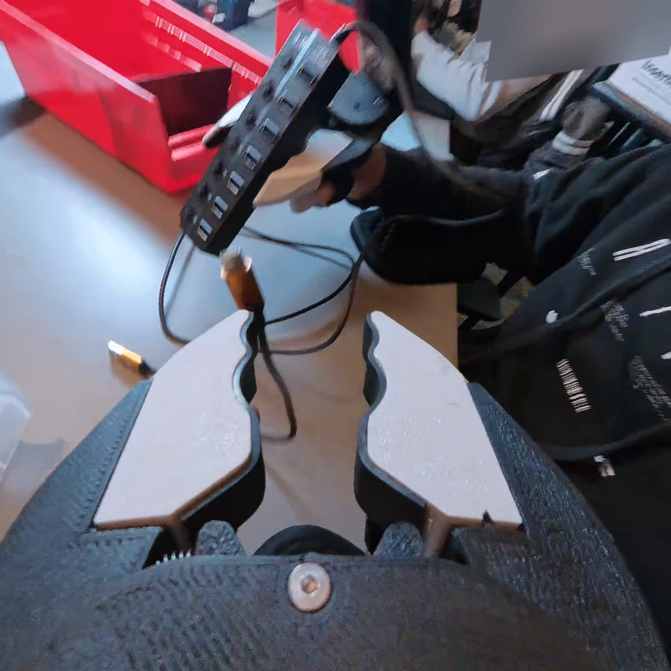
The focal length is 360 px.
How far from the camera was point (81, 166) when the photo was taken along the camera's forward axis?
39.9 cm

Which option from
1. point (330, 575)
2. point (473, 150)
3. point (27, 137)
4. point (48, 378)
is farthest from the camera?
point (473, 150)

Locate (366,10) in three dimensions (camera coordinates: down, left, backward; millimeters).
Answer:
(-224, -20, -255)

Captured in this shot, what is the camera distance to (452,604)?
4.9 centimetres

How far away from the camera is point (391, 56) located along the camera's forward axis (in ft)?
0.90

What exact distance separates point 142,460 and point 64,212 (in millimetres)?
399

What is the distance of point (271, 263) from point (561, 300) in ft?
0.96

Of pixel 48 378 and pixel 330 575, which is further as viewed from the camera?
pixel 48 378

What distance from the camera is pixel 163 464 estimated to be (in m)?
0.07

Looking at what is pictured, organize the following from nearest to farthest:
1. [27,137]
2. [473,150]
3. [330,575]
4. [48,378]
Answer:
[330,575] < [48,378] < [27,137] < [473,150]

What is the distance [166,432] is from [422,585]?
56 mm

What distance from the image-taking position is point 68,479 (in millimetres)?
64

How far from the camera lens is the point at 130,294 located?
0.32 metres

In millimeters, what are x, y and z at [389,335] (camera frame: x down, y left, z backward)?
(0, -16, -113)

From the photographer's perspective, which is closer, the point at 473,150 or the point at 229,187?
the point at 229,187

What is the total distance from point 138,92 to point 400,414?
403 millimetres

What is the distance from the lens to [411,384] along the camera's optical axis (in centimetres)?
9.4

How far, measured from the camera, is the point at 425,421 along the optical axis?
8.3 cm

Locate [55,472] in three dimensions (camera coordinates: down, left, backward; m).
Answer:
(0.027, 0.054, -0.066)

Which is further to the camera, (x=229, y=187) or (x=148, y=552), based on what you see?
(x=229, y=187)

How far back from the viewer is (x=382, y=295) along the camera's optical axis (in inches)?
16.53

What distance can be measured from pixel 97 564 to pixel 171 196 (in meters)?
0.44

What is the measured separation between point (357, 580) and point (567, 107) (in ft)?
3.73
